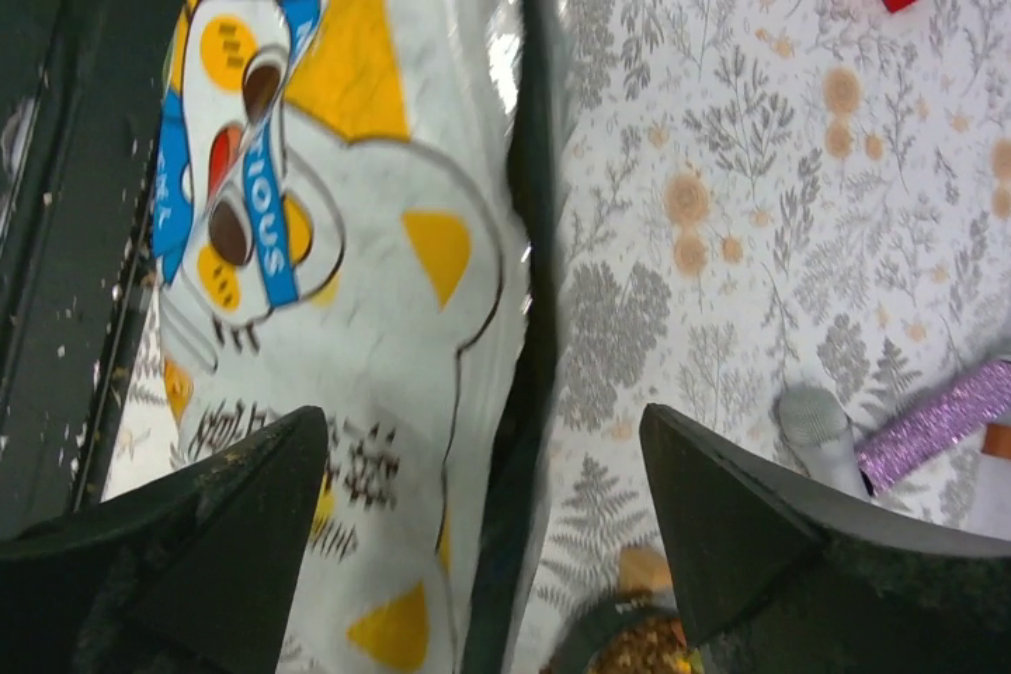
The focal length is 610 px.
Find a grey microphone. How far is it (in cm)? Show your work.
Location: (813, 420)
Endpoints: (799, 457), (851, 431)
Size in the image = √((851 − 799)² + (457 − 431)²) = 58 px
Real size ≈ 4.2 cm
Depth = focal length × real size / size in the image = 610 × 4.2 / 58 = 44.2 cm
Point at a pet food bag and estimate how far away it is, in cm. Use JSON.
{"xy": [341, 235], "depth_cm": 15.9}
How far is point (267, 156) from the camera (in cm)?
16.7
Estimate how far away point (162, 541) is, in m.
0.077
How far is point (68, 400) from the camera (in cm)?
33.9
